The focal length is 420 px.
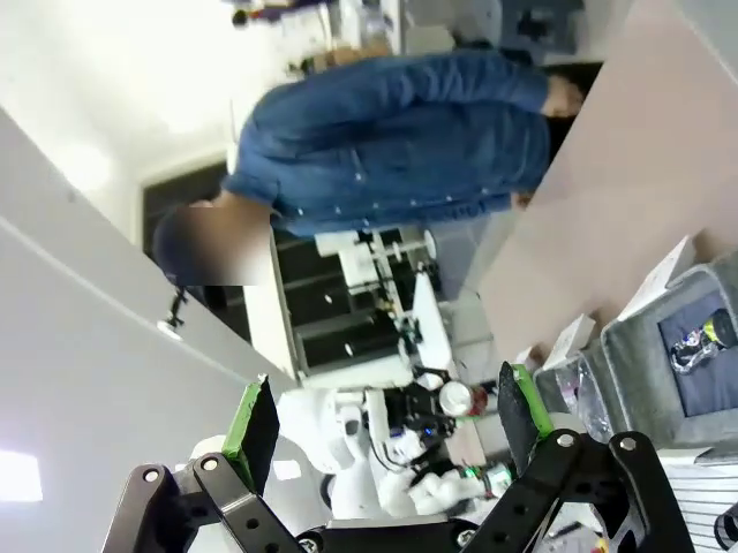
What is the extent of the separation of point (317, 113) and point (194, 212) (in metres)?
0.38

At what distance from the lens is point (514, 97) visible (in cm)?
79.7

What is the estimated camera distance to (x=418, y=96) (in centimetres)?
80.6

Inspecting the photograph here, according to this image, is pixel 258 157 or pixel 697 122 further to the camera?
pixel 258 157

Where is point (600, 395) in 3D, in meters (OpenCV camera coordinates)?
(0.381, 0.172, 0.586)

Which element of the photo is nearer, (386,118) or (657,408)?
(657,408)

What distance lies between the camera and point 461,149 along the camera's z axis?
87.5 cm

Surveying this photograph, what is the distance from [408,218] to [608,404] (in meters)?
0.65

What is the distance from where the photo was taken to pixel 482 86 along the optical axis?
0.79 meters

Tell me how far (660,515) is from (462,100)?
2.960 feet

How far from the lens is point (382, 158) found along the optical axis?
87.7 cm

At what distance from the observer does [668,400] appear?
1.626 feet

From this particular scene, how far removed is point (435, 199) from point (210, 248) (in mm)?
541

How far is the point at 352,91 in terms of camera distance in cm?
79.2

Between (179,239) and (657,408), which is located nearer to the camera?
(657,408)

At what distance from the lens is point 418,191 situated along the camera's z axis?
93.6cm

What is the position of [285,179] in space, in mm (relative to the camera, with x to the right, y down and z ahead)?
(-171, -245, 907)

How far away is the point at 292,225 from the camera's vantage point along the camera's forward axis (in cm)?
102.2

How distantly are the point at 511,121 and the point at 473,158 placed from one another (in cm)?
12.6

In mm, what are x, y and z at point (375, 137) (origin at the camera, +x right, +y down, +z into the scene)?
(28, -325, 864)

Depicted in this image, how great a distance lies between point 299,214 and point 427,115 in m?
0.38
